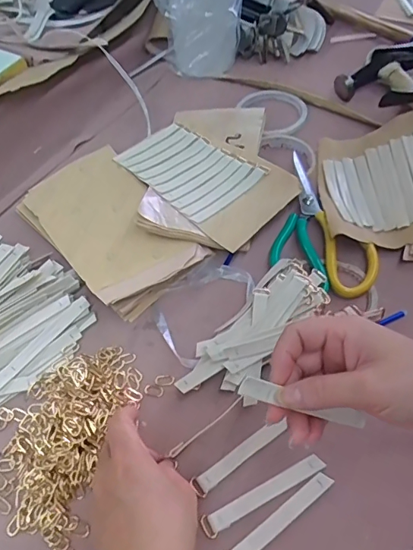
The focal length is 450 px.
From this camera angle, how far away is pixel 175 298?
454 millimetres

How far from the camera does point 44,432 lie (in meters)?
0.377

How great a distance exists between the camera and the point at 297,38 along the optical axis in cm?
67.0

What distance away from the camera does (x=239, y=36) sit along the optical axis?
2.149ft

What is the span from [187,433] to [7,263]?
25.7 centimetres

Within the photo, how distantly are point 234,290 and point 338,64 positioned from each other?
0.409 metres

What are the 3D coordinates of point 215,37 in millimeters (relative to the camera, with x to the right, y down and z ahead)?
(12, -319, 623)

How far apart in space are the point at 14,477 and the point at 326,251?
0.359 meters

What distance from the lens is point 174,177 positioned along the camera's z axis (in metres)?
0.525

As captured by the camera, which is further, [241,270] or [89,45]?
[89,45]

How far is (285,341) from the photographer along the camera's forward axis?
30.3 centimetres

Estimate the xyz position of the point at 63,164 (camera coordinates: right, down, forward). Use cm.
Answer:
(-18.1, -13.9, 57.4)

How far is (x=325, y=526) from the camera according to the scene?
13.56 inches

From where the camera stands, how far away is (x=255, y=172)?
518 millimetres

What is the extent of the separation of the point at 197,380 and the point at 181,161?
27.5 cm

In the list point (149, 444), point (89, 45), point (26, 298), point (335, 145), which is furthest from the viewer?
point (89, 45)

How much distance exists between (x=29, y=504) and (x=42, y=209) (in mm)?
307

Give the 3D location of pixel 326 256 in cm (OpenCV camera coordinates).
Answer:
(12.3, -1.8, 46.9)

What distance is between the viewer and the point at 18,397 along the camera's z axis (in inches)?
16.12

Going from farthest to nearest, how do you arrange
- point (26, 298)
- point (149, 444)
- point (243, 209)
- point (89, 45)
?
point (89, 45) > point (243, 209) > point (26, 298) > point (149, 444)

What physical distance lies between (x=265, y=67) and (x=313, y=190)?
0.254 m

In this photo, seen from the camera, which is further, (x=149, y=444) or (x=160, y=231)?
(x=160, y=231)

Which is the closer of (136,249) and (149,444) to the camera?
(149,444)
